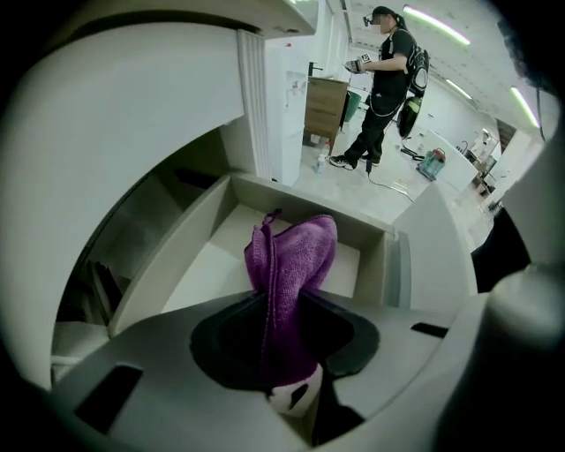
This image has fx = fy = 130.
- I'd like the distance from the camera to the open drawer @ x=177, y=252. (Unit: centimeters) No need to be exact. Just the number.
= 13
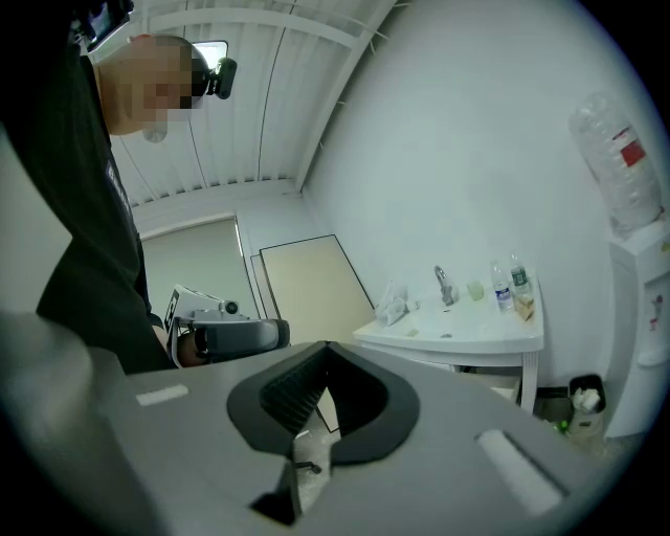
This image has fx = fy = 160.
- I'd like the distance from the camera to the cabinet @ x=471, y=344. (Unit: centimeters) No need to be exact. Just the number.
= 40
